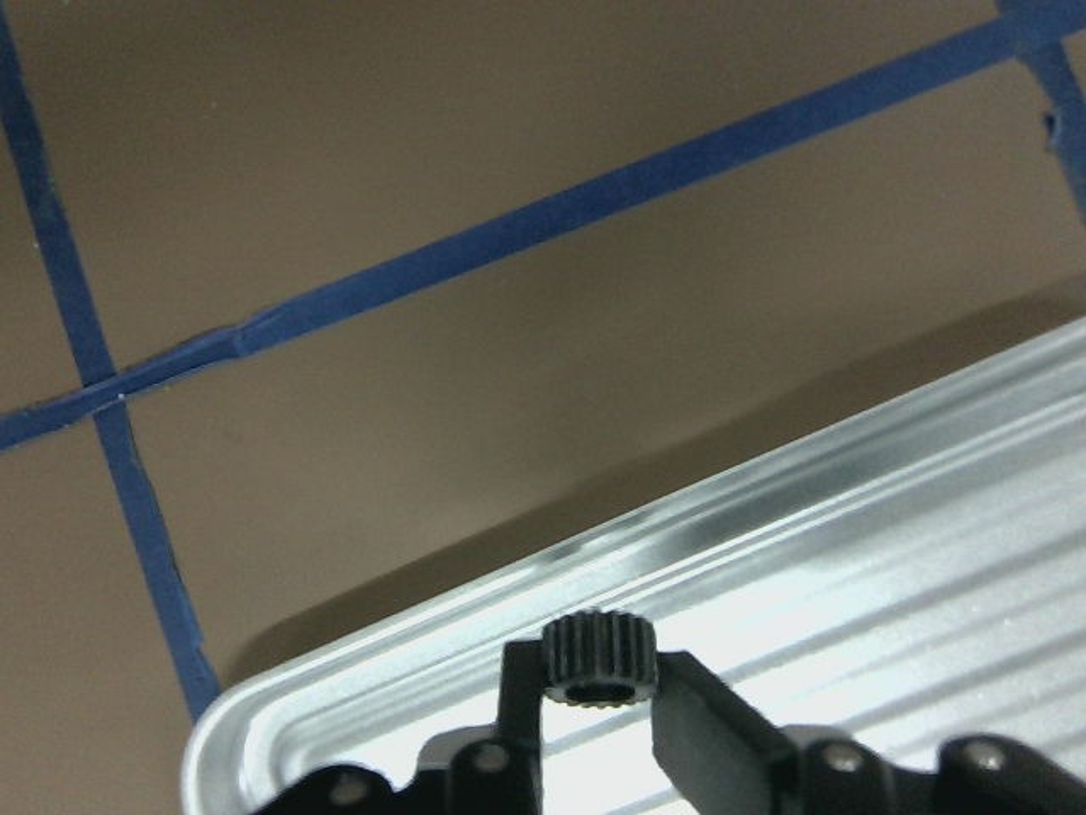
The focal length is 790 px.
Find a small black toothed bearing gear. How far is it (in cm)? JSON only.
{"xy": [598, 652], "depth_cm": 14.3}
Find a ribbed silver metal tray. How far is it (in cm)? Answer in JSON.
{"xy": [876, 578], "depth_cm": 17.8}
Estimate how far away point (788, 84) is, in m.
0.184
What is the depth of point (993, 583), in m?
0.174
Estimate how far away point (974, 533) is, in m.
0.175
